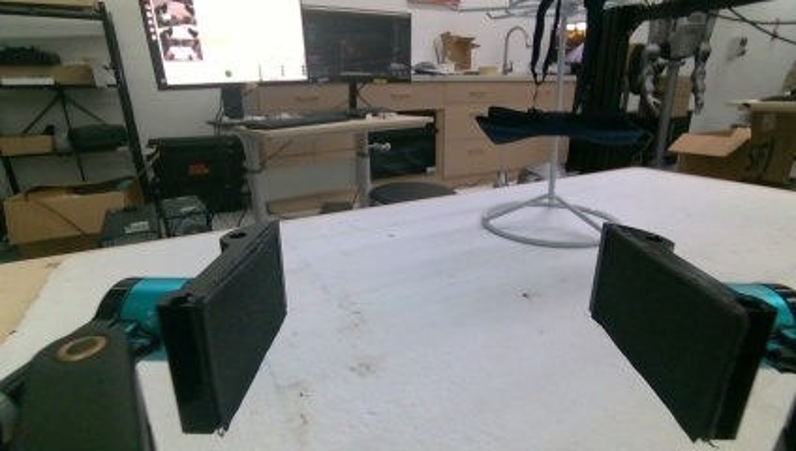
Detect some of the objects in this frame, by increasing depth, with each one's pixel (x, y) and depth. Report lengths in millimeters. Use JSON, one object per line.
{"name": "white desk", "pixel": [408, 326], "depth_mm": 247}
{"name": "black stool", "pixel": [391, 192], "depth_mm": 1452}
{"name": "computer monitor", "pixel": [192, 44], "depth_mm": 1460}
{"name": "black keyboard", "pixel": [306, 119], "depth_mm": 1596}
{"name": "white desk", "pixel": [265, 185], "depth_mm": 1866}
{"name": "computer monitor", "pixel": [342, 46], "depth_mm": 1867}
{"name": "black keyboard", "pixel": [357, 111], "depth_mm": 1887}
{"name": "cardboard box", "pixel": [763, 153], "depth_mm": 1951}
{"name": "cardboard box", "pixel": [38, 215], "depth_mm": 2027}
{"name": "cardboard box", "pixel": [10, 145], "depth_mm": 2193}
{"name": "cardboard box", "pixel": [79, 74], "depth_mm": 2382}
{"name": "wooden cabinet", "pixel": [464, 155], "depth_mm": 3167}
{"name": "cardboard box", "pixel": [457, 49], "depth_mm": 3193}
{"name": "cardboard box", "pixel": [682, 96], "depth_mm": 3374}

